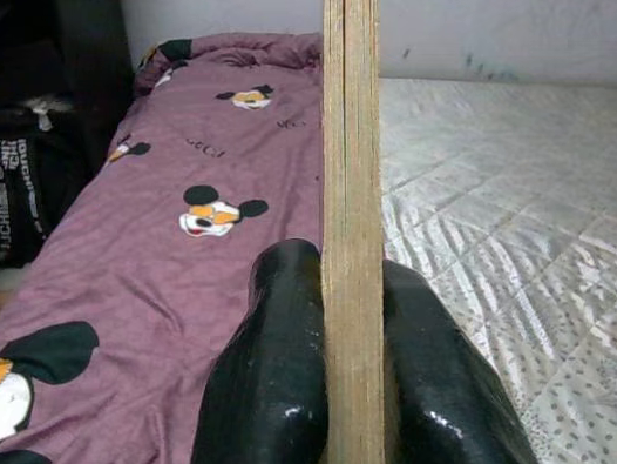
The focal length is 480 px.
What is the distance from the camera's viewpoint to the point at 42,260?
0.624 metres

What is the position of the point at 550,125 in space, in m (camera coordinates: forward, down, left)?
(1.117, -0.250, -0.568)

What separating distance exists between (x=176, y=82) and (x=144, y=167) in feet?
1.348

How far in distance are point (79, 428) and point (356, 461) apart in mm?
432

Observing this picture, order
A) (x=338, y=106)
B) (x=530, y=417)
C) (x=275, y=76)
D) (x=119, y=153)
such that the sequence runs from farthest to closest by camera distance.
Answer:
1. (x=275, y=76)
2. (x=119, y=153)
3. (x=530, y=417)
4. (x=338, y=106)

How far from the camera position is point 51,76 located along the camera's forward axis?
1.011 metres

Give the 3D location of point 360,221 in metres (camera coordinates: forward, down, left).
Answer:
(0.072, -0.002, -0.008)

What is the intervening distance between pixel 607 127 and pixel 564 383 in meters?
0.865

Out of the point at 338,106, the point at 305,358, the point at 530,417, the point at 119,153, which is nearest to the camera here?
the point at 305,358

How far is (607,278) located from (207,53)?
1.045 metres

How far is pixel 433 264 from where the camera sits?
0.660 metres

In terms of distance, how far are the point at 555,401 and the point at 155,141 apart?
2.518 ft

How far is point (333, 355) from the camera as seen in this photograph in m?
0.067

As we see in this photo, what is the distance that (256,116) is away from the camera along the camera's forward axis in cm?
100.0

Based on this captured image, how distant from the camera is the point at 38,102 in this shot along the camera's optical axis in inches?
41.01

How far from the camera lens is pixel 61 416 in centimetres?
41.9

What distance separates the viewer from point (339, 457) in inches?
2.53

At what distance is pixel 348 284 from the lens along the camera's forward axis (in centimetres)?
7.0

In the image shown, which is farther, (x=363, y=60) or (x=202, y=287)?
(x=202, y=287)

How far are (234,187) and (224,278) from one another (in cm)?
23.5

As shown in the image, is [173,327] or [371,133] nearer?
[371,133]

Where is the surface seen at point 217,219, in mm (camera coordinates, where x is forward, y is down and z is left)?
(701, -19, 135)
